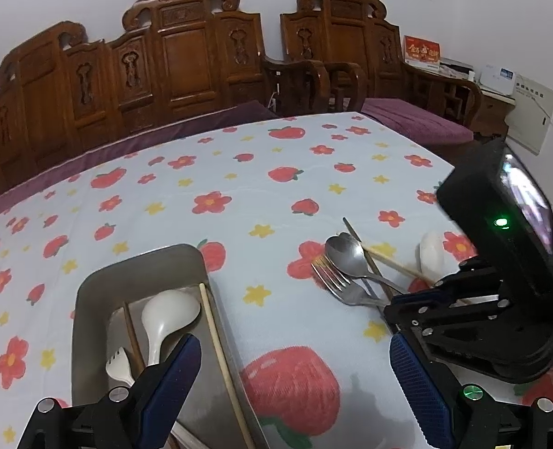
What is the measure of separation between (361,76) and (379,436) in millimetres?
881

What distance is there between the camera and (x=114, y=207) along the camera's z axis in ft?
1.322

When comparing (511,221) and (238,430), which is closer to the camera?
(511,221)

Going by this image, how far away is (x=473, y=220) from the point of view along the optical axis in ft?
0.312

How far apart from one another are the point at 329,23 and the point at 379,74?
1.300ft

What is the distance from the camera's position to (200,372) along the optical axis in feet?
0.640

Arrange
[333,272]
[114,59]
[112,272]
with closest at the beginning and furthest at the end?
[112,272]
[333,272]
[114,59]

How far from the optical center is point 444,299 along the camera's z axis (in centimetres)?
17.7

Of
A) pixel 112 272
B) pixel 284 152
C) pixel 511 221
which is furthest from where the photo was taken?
pixel 284 152

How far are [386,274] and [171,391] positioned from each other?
241mm

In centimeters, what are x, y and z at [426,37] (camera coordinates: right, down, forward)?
(88.1, -120.2, 128.9)

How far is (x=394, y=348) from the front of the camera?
0.106 metres

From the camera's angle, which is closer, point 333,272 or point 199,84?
point 333,272

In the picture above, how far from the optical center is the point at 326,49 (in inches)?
47.73

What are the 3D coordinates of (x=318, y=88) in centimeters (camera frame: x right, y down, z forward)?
(11.3, -39.2, 73.9)

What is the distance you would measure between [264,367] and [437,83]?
149.4 centimetres

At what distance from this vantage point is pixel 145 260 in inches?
9.19

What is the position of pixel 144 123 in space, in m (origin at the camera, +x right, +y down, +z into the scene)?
(-0.572, -0.452, 1.088)

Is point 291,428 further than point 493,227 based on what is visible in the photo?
Yes

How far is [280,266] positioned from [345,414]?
6.23 inches

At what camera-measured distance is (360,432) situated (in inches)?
6.00

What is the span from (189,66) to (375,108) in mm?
829

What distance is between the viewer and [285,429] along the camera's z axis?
0.159 metres
